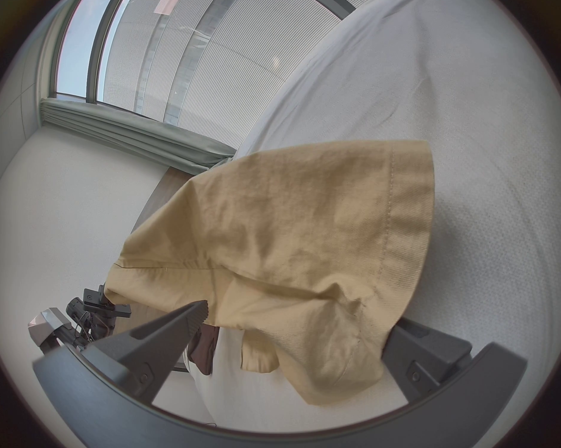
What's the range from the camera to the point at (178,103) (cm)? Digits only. 87.8
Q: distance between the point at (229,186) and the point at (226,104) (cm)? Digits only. 126.7
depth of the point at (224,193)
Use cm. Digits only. 12.2
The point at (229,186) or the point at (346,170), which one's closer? point at (346,170)
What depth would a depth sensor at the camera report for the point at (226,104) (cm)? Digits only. 95.5
